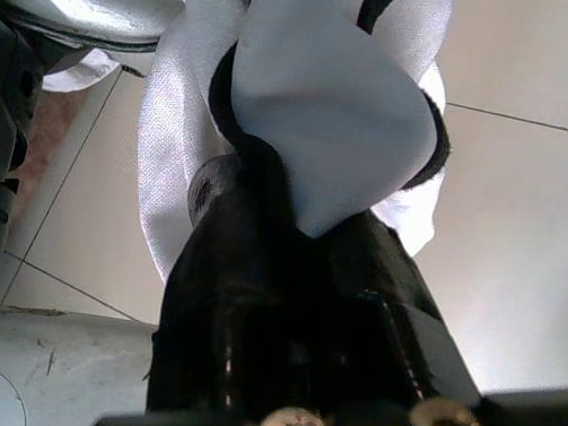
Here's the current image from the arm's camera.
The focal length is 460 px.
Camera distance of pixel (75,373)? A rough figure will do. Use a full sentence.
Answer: In this image, the depth of pixel (75,373) is roughly 7in.
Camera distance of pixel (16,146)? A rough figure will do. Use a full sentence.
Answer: In this image, the depth of pixel (16,146) is roughly 8in.
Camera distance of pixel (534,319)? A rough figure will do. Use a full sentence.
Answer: In this image, the depth of pixel (534,319) is roughly 26in.
